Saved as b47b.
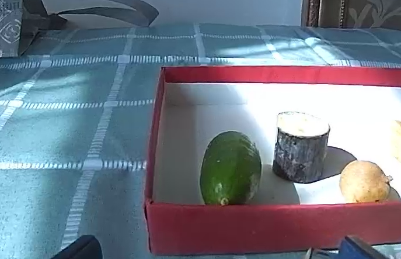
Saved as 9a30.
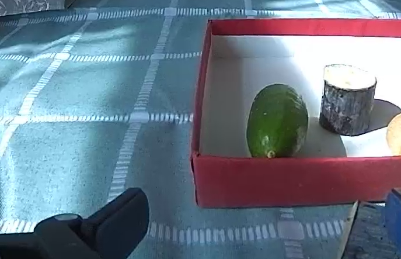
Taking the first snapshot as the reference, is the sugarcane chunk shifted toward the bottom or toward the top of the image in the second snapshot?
Toward the top

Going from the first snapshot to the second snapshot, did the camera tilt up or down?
Down

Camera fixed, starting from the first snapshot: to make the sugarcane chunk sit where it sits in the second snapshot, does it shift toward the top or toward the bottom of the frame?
Toward the top

